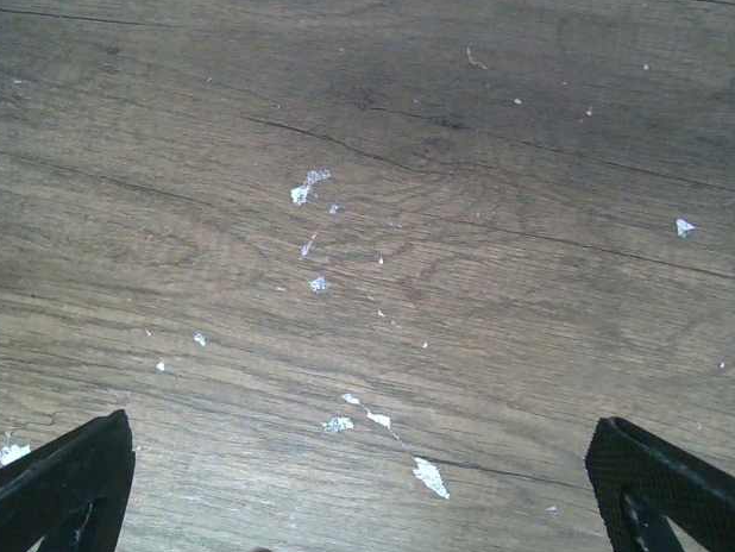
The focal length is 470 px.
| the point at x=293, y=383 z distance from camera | 22.0 centimeters |
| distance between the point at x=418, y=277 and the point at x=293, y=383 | 7.8 centimeters |
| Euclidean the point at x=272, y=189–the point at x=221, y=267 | 4.4 centimeters |
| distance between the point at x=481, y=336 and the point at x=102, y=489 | 16.9 centimeters |
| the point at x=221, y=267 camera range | 22.1 centimeters |
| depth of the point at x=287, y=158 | 22.1 centimeters |
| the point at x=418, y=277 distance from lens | 21.8 centimeters |
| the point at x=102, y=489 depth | 8.3 centimeters |
